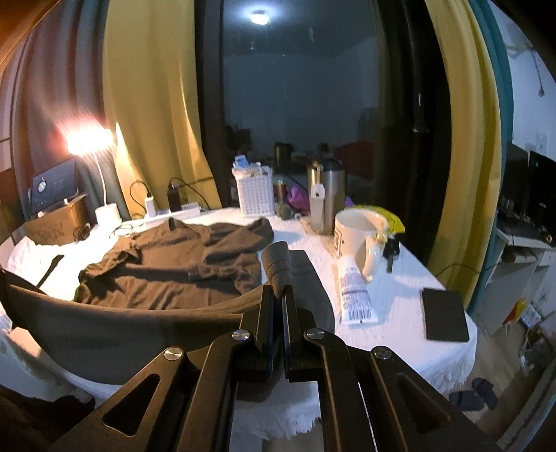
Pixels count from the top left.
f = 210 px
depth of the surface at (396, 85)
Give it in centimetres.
60.5 cm.
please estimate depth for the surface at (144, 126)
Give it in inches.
19.0 in.
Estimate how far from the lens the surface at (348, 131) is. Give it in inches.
28.0 in.
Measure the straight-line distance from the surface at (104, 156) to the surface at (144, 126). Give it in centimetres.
17.9 cm.
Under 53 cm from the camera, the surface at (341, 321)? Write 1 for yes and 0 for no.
1
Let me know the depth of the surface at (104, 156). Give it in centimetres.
49.1 cm.
